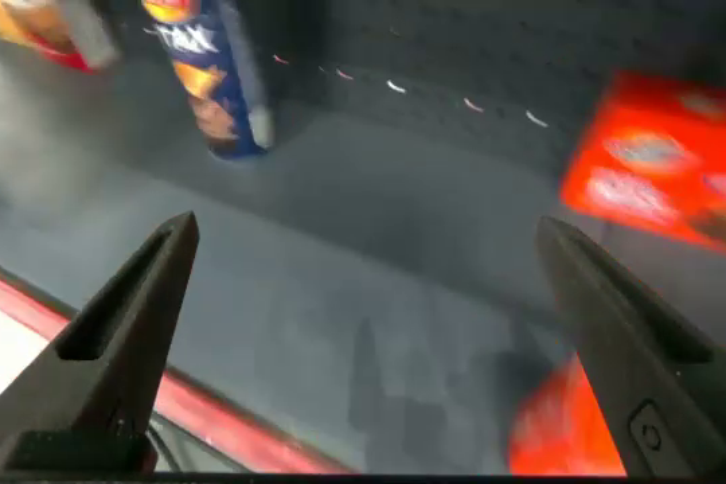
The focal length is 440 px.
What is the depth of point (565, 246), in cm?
10.7
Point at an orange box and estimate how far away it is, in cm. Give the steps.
Position in the image: (670, 170)
Endpoints: (663, 235), (701, 87)
Size in pixels = √((701 - 663)² + (235 - 87)²) = 153 px
True size ≈ 11.9 cm
Depth = focal length · true size / size in pixels = 440 · 11.9 / 153 = 34.2 cm
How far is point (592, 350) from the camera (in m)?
0.097
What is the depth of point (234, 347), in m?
0.326
